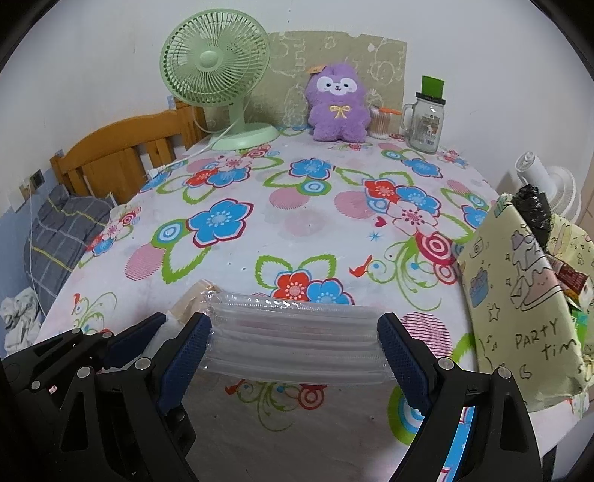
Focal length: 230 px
please estimate depth for point (141, 182)
A: 130.7 centimetres B: 38.2 centimetres C: 70.7 centimetres D: 241.7 centimetres
C

Say the depth of point (259, 155).
A: 24.2 centimetres B: 42.6 centimetres
B

Which of point (117, 299) and point (328, 440) is at the greater distance from the camera?
A: point (117, 299) B: point (328, 440)
A

Point (303, 109) — depth?
A: 55.6 centimetres B: 82.5 centimetres
A

Point (369, 411) is how far from the camera?
A: 11.5 centimetres B: 17.5 centimetres C: 26.5 centimetres D: 40.1 centimetres
A

Point (110, 301) closer than 7.3 centimetres to the lens?
A: No B: Yes
A

